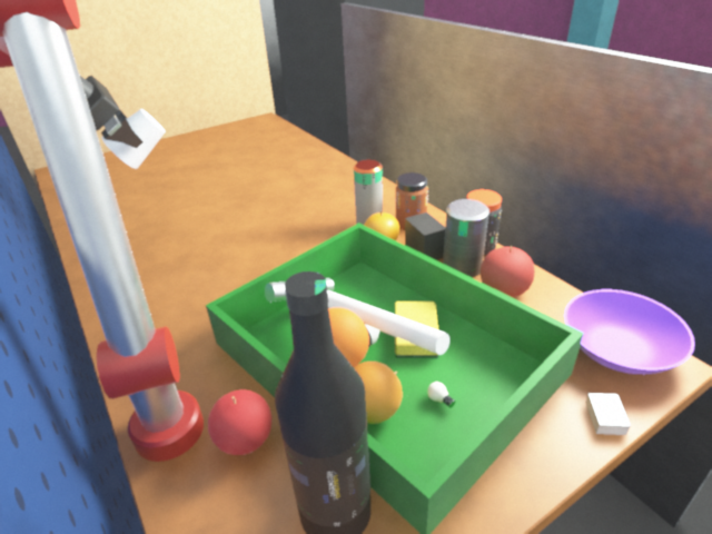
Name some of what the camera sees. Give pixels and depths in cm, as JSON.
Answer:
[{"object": "hammer", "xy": [376, 318], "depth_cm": 61.9}, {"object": "jar", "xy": [411, 196], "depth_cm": 91.9}, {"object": "bulb", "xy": [439, 394], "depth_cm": 61.6}, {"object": "bottle", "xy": [323, 417], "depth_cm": 38.4}]

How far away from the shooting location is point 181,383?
2.226ft

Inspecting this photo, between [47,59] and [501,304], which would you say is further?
[501,304]

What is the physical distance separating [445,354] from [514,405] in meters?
0.171

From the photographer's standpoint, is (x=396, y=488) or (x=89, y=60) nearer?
(x=396, y=488)

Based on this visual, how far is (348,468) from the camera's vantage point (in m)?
0.427

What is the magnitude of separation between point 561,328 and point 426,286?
220mm

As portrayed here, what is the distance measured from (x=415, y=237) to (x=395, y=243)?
86mm

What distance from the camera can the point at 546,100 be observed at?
107.0cm

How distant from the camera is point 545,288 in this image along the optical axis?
0.808 meters

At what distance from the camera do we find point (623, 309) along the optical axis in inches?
28.58

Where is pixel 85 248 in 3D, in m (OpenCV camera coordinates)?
(-0.258, -0.017, 0.473)

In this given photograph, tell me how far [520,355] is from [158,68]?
1.212m

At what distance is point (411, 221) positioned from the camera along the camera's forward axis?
879 mm

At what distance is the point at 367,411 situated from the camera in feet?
1.865

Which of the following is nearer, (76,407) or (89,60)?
(76,407)

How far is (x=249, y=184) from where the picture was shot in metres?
1.174

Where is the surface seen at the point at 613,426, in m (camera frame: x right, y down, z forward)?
(0.297, 0.184, 0.574)
